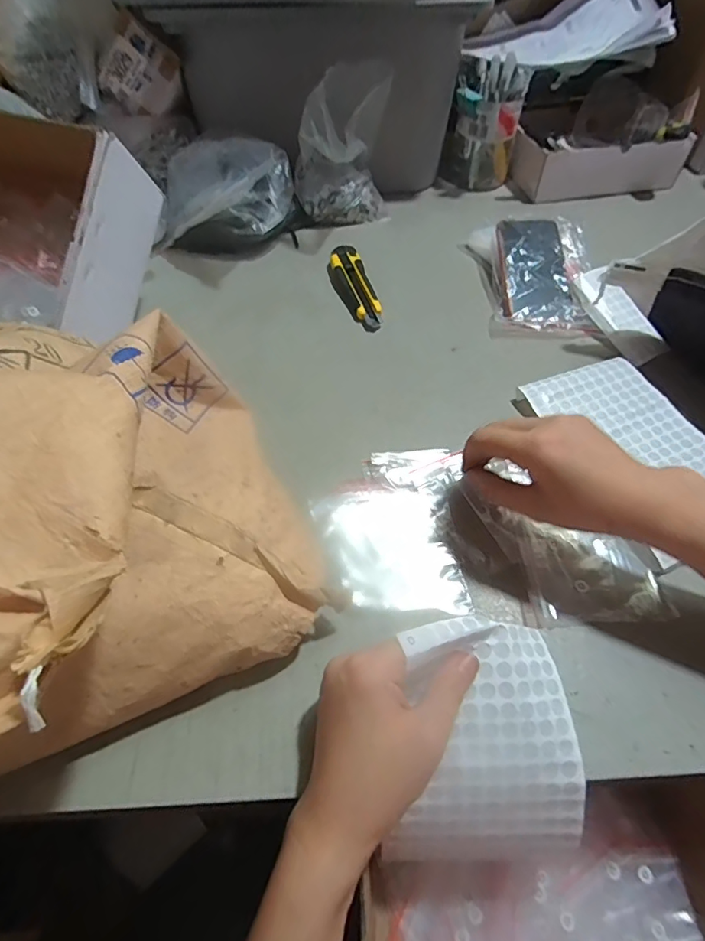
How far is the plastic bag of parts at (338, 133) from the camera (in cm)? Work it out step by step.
Edge pixels: (346, 63), (333, 226)
Actual span ≈ 21.6 cm
Span in the image = √((346 − 333)² + (226 − 63)²) = 164 px
Focal length ≈ 490 px
Depth = focal length × actual span / span in the image = 490 × 21.6 / 164 = 64.5 cm
